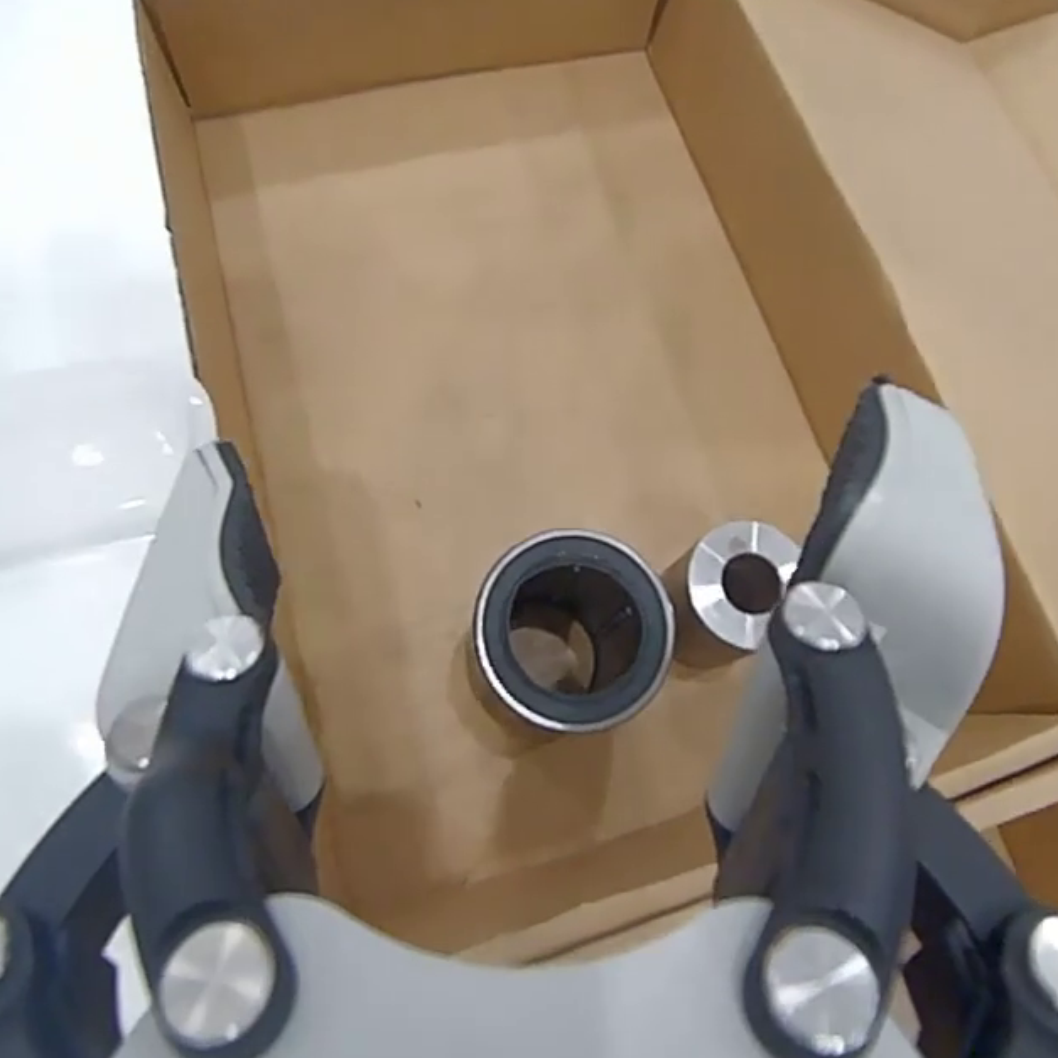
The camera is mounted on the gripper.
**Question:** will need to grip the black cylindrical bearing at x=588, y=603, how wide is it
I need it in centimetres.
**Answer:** 5.1 cm.

